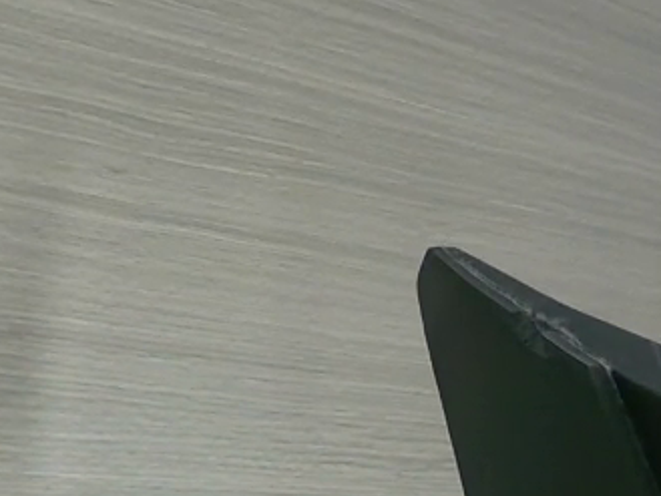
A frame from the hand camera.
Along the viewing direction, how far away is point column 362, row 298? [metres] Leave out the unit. 0.438
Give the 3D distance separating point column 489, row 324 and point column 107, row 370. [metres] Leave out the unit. 0.267
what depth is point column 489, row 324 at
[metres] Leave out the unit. 0.125
